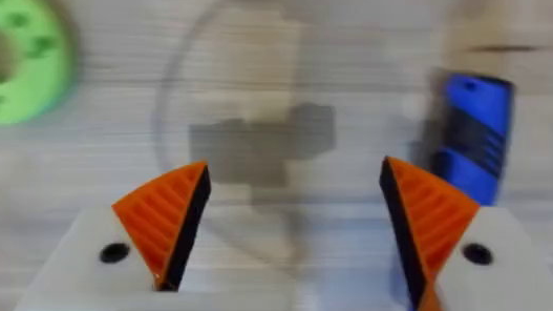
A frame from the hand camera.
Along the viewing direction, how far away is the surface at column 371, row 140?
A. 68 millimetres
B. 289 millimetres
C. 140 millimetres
B.

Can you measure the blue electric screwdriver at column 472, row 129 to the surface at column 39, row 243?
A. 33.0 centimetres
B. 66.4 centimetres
A.

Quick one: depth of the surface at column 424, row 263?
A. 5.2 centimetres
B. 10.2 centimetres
B.

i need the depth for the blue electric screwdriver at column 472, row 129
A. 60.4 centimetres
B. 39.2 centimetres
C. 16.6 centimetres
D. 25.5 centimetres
D.

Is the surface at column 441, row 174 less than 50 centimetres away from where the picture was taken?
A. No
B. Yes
B.

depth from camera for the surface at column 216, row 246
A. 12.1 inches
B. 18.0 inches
A.

